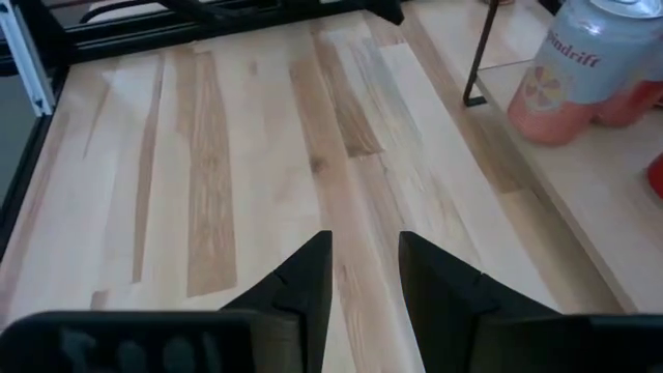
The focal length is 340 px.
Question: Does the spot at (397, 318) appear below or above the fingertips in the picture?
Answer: Below

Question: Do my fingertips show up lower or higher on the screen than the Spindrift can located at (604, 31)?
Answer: Lower

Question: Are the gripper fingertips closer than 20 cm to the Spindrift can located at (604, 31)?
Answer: No

